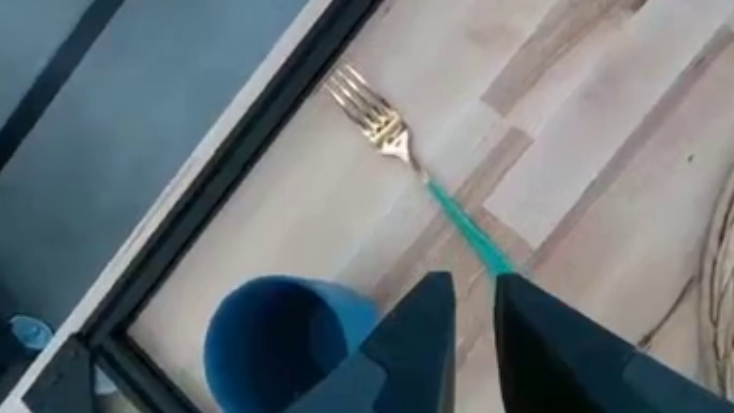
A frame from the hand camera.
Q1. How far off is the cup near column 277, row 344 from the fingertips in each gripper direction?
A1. Left by 9.6 centimeters; down by 14.7 centimeters; forward by 21.1 centimeters

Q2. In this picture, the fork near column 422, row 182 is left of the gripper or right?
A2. Left

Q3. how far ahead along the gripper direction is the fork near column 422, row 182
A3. 28.6 centimeters

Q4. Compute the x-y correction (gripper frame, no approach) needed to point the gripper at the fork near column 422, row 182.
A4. Left by 1.4 centimeters; down by 7.4 centimeters

